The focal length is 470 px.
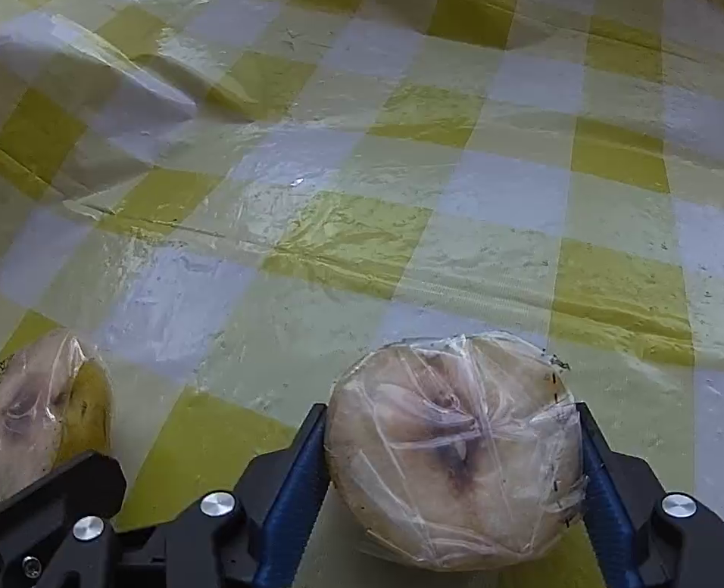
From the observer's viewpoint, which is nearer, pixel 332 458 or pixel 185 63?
pixel 332 458

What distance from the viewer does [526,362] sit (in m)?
0.108

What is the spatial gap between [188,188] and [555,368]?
0.203 meters

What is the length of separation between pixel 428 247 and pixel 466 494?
0.112 meters

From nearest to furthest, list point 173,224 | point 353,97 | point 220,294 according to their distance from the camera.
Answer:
1. point 220,294
2. point 173,224
3. point 353,97

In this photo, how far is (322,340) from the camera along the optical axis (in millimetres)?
160

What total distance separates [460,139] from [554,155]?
52mm

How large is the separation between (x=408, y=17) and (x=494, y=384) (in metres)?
0.289

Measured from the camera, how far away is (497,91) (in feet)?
0.857

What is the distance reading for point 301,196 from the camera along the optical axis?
215mm

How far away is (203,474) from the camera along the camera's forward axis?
131 mm

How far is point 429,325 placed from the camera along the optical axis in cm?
15.9

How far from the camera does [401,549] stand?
8.8 cm

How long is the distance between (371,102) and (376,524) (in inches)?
9.43

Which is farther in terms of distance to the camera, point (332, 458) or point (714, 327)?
point (714, 327)

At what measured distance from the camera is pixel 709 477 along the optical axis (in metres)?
0.106

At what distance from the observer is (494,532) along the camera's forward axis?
84 millimetres

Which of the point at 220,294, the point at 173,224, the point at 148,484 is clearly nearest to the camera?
the point at 148,484

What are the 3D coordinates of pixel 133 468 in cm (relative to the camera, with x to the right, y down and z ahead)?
(-7.8, 5.6, 13.4)

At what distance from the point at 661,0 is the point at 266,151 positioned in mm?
311

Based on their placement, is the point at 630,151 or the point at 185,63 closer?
the point at 630,151

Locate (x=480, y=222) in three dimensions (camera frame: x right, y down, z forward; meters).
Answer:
(0.050, -0.030, 0.192)

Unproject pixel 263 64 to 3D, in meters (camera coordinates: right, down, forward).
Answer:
(-0.072, -0.153, 0.285)
